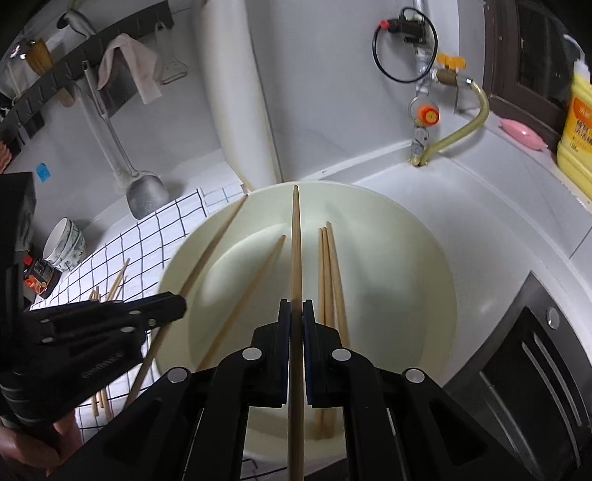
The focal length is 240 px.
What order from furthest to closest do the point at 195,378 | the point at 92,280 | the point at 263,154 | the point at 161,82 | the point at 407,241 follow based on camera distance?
the point at 92,280
the point at 161,82
the point at 263,154
the point at 407,241
the point at 195,378

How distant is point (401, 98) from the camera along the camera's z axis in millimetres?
344

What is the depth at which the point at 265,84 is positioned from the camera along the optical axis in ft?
0.77

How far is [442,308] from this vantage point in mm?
179

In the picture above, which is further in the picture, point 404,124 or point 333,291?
point 404,124

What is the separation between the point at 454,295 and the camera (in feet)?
0.54

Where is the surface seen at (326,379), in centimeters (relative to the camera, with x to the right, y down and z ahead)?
(1.1, 4.7, 6.9)

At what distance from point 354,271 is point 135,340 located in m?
0.23

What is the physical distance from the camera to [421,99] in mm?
308

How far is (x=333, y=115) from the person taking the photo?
31.6 cm

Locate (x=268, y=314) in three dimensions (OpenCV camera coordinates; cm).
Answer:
(-2.9, 7.9, 24.3)

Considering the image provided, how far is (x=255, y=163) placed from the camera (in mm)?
325

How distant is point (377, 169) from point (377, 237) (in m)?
0.20

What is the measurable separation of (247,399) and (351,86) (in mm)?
377

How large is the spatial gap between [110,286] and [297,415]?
0.42 metres

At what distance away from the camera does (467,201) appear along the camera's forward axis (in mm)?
346

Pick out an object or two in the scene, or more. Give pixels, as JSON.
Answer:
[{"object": "sauce bottle", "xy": [39, 276]}]

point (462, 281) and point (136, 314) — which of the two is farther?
point (462, 281)
